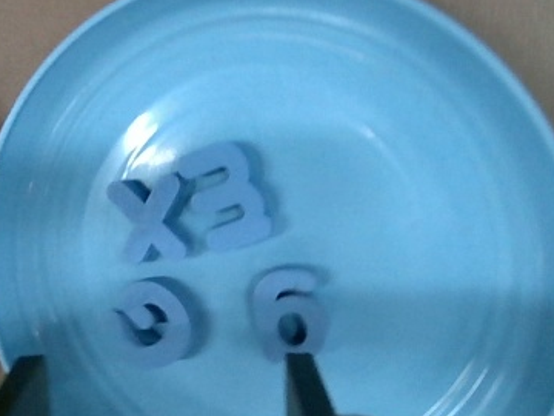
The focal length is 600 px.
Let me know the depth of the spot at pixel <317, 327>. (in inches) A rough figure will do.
8 in

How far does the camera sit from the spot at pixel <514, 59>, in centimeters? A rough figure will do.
20 cm

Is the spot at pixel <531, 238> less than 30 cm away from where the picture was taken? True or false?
true

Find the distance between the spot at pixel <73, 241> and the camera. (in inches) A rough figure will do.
9 in

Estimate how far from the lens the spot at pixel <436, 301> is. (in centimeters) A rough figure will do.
21 cm

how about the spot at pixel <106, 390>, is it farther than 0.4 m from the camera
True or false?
false

